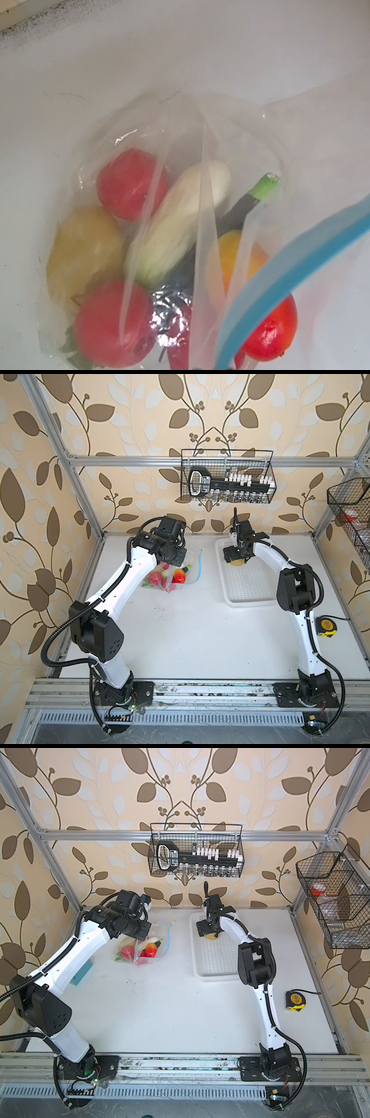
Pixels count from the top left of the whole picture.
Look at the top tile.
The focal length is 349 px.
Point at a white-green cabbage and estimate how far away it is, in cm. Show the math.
Position in the image: (175, 222)
Opposite edges: (135, 280), (221, 162)
Size in the image = √((221 − 135)² + (280 − 162)²) = 146 px
Real size ≈ 11.3 cm
Depth = focal length × real size / size in the image = 349 × 11.3 / 146 = 27.0 cm
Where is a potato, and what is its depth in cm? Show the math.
Position in the image: (83, 253)
Opposite edges: (47, 287), (116, 221)
Size in the image = √((116 − 47)² + (287 − 221)²) = 95 px
Real size ≈ 8.1 cm
Depth = focal length × real size / size in the image = 349 × 8.1 / 95 = 29.8 cm
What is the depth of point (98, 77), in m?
0.367
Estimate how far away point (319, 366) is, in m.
0.306
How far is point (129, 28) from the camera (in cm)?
37.0
